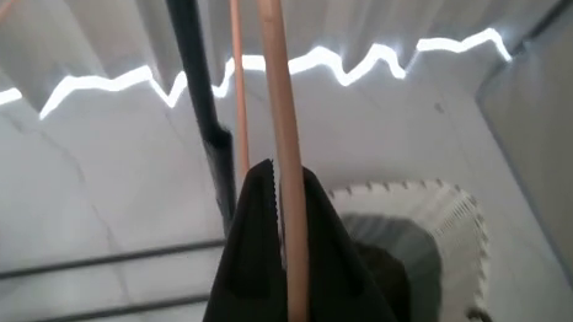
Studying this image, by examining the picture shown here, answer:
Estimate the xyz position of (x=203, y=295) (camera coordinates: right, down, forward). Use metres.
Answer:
(-0.223, 0.360, 1.026)

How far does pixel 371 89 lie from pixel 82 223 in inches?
39.34

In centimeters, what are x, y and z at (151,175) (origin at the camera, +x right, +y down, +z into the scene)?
(-40.7, 4.1, 116.1)

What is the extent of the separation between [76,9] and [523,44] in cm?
131.2

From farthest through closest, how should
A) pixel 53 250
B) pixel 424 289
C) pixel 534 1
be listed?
pixel 534 1, pixel 53 250, pixel 424 289

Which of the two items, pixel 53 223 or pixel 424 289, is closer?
pixel 424 289

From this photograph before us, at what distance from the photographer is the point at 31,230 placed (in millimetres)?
1055

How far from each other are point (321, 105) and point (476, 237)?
704mm

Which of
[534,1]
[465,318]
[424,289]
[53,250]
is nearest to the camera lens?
[465,318]

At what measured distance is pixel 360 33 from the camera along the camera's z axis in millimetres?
1255

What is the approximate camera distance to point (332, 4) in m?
1.171

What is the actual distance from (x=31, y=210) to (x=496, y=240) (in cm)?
135.5

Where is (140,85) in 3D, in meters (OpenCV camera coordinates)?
(-0.483, -0.252, 1.280)

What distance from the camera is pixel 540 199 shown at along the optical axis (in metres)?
1.211

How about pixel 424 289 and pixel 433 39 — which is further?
pixel 433 39

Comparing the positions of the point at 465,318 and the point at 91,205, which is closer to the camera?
the point at 465,318

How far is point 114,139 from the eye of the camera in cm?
119.4

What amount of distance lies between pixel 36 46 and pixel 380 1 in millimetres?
989

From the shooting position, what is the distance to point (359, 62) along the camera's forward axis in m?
1.351

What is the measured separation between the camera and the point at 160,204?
3.696 feet

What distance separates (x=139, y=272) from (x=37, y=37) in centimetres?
72.4

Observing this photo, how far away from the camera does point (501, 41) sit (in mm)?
1408

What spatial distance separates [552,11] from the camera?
1.234 m
